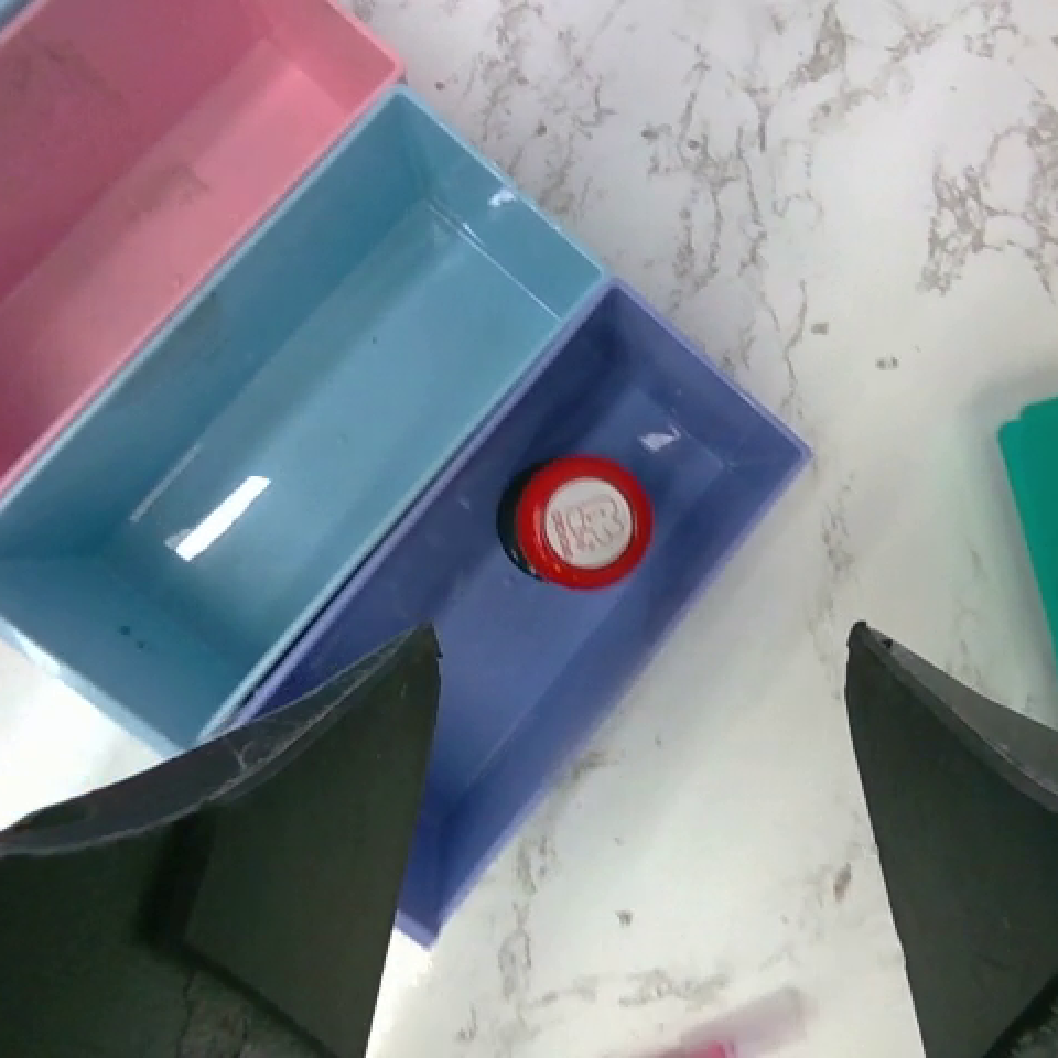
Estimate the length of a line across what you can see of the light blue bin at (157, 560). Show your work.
Real span ≈ 16.5 cm
Opposite edges: (58, 669), (506, 186)
Span in pixels = √((506 - 58)² + (669 - 186)²) = 659 px
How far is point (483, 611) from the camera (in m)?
0.292
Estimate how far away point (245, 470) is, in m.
0.279
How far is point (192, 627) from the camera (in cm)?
27.5
